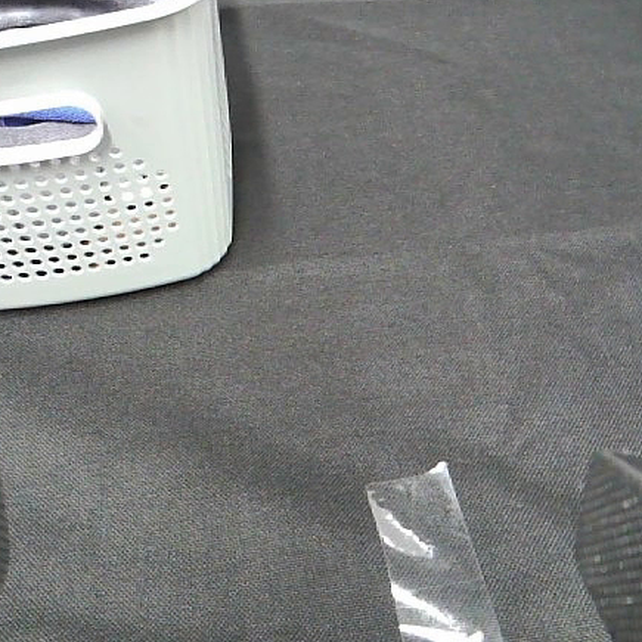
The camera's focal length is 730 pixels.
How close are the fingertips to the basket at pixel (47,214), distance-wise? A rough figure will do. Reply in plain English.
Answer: The gap between the jaw tips and the basket at pixel (47,214) is about 32 cm.
